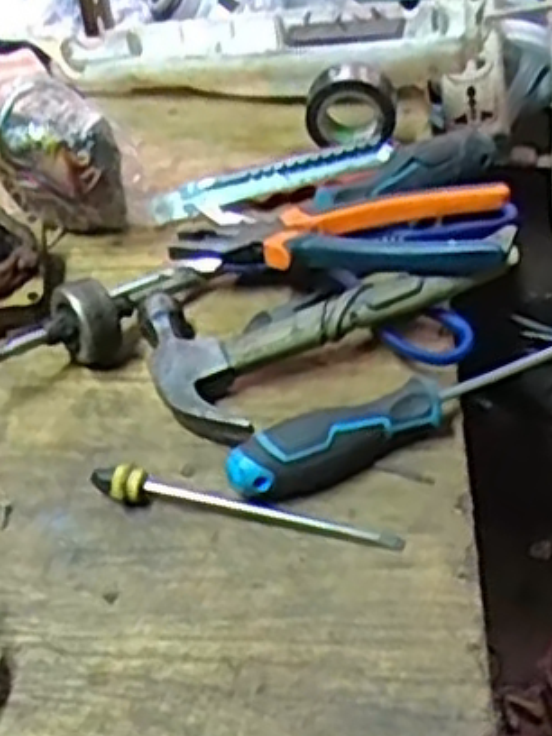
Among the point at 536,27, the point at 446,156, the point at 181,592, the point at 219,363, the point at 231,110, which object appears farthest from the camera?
the point at 536,27

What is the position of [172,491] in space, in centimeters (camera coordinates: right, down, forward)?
(-5.2, 6.2, 53.5)

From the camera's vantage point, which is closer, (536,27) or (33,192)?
(33,192)

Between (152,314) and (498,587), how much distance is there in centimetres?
40.8

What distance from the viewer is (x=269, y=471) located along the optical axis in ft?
1.696

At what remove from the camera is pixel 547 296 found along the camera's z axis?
3.048 feet

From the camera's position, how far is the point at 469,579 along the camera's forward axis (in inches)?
19.72

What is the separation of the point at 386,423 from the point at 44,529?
0.592 ft

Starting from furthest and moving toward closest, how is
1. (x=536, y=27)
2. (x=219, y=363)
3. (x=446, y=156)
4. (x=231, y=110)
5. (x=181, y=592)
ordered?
(x=536, y=27) > (x=231, y=110) > (x=446, y=156) > (x=219, y=363) > (x=181, y=592)

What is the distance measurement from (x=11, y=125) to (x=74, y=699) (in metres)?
0.336

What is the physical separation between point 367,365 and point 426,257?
6.9 centimetres

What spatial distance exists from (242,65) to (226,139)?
4.9cm

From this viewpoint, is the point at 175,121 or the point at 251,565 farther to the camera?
the point at 175,121

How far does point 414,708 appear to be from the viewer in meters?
0.460

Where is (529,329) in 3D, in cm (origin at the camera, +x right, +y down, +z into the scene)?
(21.0, -3.1, 90.0)

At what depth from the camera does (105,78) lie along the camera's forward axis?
0.772m

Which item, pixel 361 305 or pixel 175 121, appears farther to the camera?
pixel 175 121

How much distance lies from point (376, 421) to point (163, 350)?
125 mm

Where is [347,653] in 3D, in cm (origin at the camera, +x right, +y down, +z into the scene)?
(3.3, 13.0, 48.0)

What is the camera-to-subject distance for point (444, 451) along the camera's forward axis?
1.813ft

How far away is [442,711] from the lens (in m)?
0.458

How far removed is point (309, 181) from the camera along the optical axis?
0.684 meters

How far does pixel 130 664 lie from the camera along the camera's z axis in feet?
1.576
